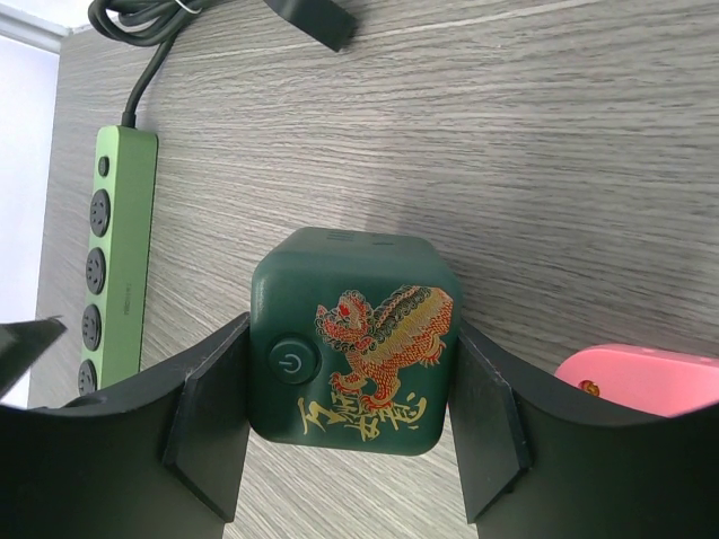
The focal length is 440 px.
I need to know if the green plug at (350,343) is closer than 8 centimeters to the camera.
No

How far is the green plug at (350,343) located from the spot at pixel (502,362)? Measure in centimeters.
Approx. 3.7 centimeters

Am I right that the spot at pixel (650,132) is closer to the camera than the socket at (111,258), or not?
Yes

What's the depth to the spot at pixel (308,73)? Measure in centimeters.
Approx. 22.3 centimeters

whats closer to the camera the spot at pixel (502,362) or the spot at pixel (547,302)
The spot at pixel (502,362)

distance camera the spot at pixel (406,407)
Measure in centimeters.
Approx. 11.4 centimeters

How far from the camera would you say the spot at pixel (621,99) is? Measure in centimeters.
Approx. 13.1 centimeters

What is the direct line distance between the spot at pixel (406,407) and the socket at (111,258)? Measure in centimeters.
Approx. 28.9 centimeters

